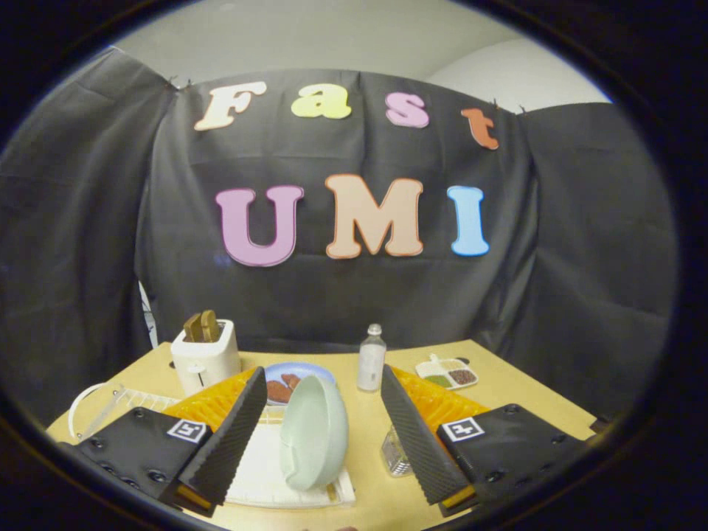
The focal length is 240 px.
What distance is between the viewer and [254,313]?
0.807m

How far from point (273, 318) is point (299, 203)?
0.485 metres

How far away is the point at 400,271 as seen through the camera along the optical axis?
90.4 centimetres

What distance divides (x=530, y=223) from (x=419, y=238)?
0.666 meters

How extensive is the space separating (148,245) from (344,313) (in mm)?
812

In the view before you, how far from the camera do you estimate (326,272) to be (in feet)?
2.796

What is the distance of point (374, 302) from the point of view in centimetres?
90.0

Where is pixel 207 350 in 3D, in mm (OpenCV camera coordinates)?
(-278, 186, 373)

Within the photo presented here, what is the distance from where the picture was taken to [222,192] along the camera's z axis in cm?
71.2

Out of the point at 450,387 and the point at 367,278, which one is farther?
the point at 367,278

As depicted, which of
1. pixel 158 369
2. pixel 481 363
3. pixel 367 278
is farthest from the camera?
pixel 367 278

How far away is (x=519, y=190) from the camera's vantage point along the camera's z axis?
0.926m

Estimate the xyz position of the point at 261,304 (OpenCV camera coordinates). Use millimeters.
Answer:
(-331, 162, 811)

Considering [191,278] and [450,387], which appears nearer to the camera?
[450,387]

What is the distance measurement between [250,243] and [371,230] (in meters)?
0.428

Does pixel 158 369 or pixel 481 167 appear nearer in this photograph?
pixel 158 369

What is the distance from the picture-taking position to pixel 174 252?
2.239 feet

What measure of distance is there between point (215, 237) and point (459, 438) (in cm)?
86.0

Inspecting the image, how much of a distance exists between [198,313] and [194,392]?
18.19 inches

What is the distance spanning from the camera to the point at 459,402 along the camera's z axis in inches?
3.43

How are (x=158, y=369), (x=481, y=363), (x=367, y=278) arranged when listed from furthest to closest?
(x=367, y=278) > (x=481, y=363) > (x=158, y=369)

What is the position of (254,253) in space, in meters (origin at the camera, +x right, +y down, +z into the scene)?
(-0.337, -0.050, 0.770)

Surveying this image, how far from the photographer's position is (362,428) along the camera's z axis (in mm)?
386
